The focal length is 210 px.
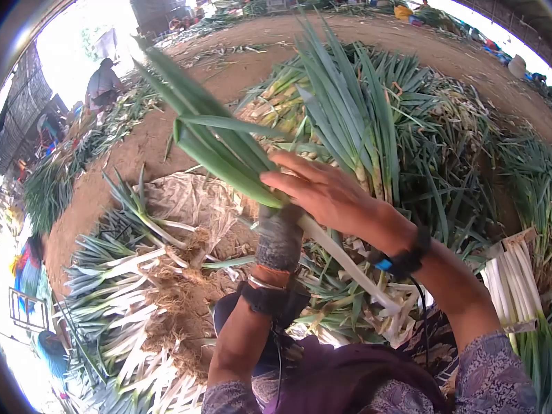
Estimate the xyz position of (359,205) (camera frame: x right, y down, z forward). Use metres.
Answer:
(0.098, -0.002, 0.237)

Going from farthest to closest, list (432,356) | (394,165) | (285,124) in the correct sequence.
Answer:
(285,124) → (394,165) → (432,356)

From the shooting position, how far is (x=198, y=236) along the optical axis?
0.889m

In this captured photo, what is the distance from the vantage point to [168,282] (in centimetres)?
78.6

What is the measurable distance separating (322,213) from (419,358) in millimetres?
381

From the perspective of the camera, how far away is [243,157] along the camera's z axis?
0.311 metres

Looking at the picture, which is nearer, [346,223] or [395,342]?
[346,223]

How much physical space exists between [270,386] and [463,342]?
13.12 inches

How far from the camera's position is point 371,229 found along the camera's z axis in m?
0.233

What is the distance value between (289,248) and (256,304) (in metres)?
0.090

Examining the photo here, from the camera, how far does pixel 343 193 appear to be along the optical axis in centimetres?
24.1

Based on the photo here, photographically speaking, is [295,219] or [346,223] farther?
[295,219]

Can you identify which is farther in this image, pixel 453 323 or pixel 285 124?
pixel 285 124

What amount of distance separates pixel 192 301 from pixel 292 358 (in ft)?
1.988

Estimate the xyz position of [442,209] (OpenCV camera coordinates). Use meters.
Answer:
(0.601, 0.004, 0.599)

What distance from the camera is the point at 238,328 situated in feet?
0.847

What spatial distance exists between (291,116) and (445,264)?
77.7 cm

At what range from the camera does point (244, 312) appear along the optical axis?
0.267 m

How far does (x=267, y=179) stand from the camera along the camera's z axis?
0.847 feet

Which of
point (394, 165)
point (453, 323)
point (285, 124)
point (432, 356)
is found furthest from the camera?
point (285, 124)

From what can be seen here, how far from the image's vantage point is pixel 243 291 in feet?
0.923

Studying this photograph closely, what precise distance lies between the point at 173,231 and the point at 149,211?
0.278 metres

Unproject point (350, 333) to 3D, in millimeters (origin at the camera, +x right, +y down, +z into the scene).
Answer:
(229, 400, 556)
